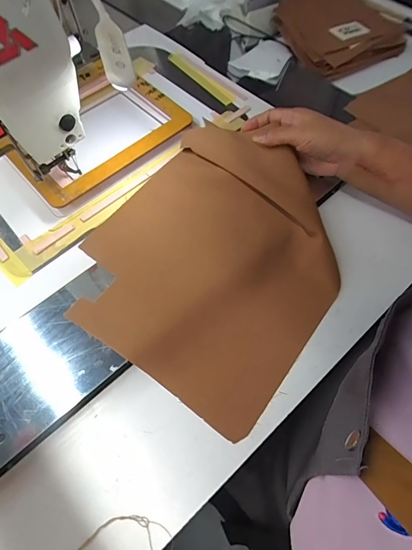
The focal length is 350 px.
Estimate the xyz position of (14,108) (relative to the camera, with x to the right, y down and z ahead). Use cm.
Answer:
(-18.0, -15.6, 32.4)

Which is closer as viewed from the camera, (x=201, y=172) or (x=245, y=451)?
(x=245, y=451)

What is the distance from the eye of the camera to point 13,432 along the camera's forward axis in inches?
13.39

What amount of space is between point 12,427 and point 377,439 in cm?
32.8

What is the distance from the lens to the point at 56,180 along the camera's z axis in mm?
458

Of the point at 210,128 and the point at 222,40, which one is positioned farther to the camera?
the point at 222,40

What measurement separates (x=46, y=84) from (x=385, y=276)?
425 mm

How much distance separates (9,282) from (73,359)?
13.1 centimetres

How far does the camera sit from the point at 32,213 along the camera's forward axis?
1.524 feet

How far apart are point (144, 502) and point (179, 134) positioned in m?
0.457

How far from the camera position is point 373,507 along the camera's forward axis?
20.1 cm

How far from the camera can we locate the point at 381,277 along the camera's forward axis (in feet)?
1.374

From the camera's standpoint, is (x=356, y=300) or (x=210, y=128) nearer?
(x=356, y=300)

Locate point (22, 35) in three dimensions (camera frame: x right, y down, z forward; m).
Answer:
(-0.154, -0.201, 0.291)

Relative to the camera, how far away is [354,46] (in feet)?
1.958

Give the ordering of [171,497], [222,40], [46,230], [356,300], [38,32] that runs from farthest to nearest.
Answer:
[222,40] → [46,230] → [356,300] → [171,497] → [38,32]

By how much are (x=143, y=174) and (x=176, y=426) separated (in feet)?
1.075

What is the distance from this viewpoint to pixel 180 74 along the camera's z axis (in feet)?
1.971

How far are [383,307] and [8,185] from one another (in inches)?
20.52

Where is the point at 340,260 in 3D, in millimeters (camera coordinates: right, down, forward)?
(166, -18, 427)

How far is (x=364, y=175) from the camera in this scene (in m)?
0.419

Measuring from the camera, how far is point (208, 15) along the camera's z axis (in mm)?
676

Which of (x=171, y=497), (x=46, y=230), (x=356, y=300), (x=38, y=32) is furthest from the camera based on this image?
(x=46, y=230)
